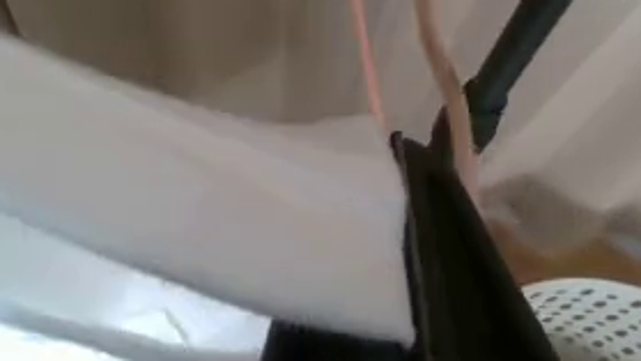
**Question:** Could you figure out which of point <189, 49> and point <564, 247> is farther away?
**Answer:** point <564, 247>

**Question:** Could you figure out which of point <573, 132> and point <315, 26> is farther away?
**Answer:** point <573, 132>

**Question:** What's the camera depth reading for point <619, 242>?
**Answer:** 1.33 m

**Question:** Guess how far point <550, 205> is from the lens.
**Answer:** 1.23 m

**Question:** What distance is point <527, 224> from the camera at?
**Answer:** 1.31 m

